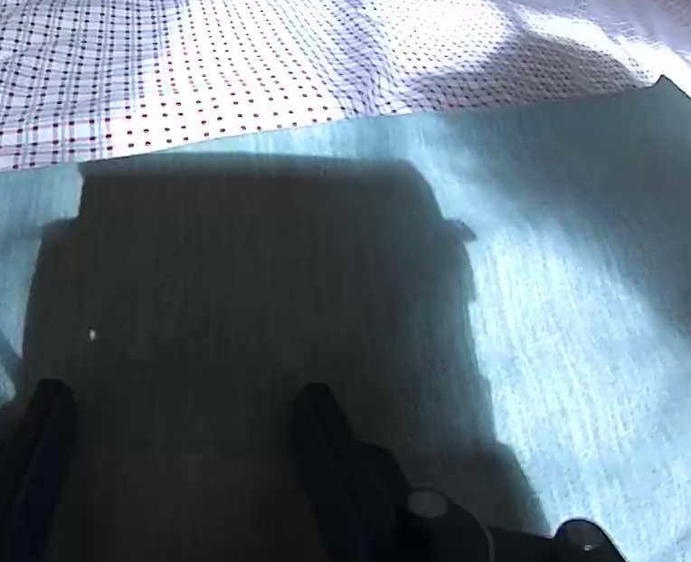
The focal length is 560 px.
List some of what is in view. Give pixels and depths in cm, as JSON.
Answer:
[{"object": "pants", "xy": [384, 288], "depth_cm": 14.2}]

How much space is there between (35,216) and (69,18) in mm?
150

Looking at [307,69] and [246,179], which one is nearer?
[246,179]

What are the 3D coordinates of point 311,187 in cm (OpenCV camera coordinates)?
(-0.9, -2.7, 15.8)

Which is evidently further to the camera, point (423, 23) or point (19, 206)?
point (423, 23)

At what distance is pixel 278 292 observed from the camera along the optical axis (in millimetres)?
135

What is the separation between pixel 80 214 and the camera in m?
0.13

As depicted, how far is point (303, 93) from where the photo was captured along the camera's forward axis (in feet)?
0.68

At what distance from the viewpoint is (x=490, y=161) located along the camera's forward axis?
18.5cm

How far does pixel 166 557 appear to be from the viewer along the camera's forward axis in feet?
0.31

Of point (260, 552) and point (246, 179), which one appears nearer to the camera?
point (260, 552)

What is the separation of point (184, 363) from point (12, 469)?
0.164ft

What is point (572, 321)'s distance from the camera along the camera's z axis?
0.494ft

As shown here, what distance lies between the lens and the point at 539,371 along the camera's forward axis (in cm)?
13.8

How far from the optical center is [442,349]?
135mm

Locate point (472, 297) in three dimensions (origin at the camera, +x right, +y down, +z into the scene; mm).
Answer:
(34, 4, 146)

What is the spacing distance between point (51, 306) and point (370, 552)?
91 mm

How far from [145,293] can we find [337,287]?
0.05m
